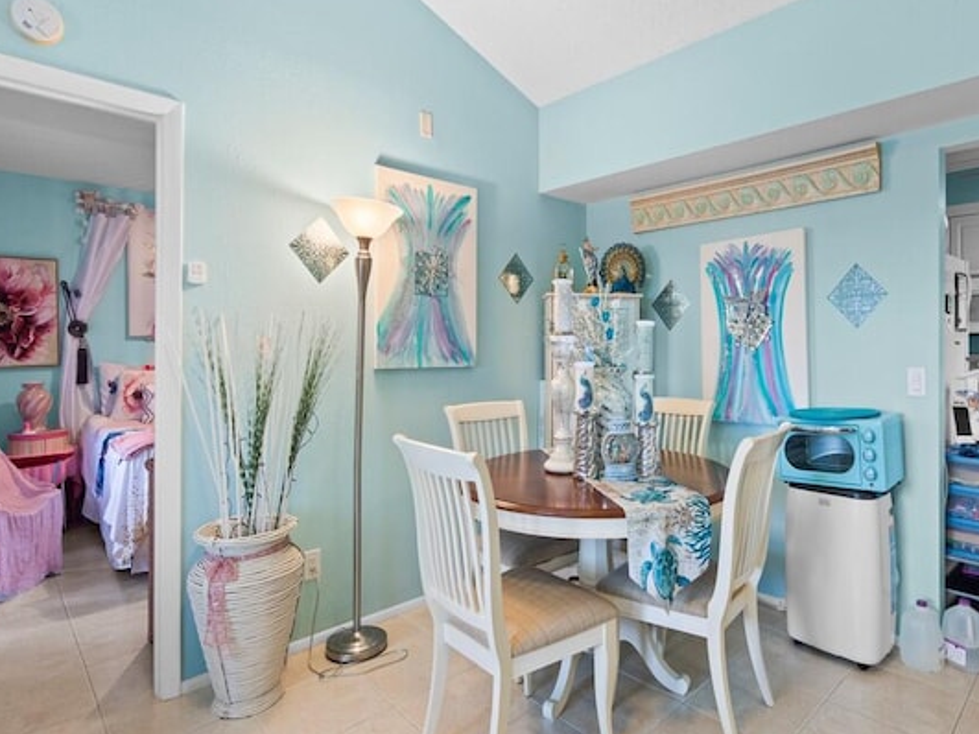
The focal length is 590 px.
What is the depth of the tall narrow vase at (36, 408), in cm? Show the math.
Endpoints: (34, 381), (34, 433)
True size ≈ 33.1 cm
Size in the image = 433 - 381 = 52 px
Distance = focal length · true size / size in the image = 590 · 33.1 / 52 = 375.6 cm
